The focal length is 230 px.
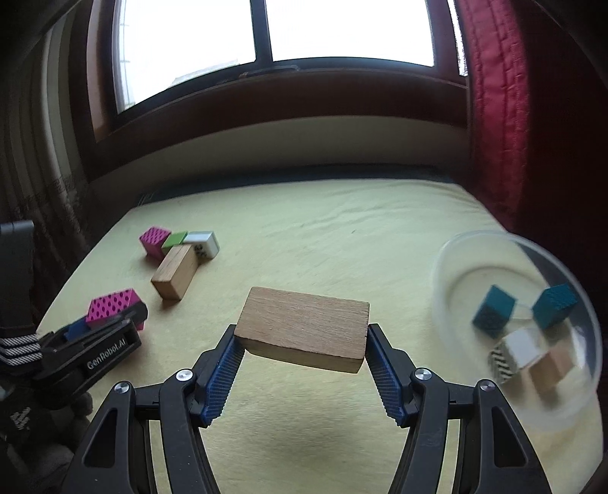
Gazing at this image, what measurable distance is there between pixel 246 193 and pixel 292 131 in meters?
0.185

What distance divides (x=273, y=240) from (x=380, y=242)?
0.129 metres

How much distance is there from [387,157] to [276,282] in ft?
1.396

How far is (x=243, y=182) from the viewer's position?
450mm

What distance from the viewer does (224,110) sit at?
1.341 ft

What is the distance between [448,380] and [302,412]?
0.106m

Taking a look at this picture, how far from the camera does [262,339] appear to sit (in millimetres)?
96

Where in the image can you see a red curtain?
[505, 114]

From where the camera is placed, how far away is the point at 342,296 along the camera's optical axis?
0.206m

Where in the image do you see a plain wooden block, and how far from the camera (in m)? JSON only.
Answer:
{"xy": [304, 326], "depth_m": 0.099}

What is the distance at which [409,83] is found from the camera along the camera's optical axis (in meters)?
0.353

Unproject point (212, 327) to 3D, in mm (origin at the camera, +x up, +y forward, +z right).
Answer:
(-54, 191, -83)

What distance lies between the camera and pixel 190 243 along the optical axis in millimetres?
255

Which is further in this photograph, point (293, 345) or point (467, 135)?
point (467, 135)

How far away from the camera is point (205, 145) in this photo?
1.509ft

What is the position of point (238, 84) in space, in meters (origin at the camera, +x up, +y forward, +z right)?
(0.389, 0.371, -0.144)

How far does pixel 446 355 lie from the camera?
147 mm

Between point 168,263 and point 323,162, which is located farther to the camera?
point 323,162

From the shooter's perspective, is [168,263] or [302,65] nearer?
[168,263]

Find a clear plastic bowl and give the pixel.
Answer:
[456,250]
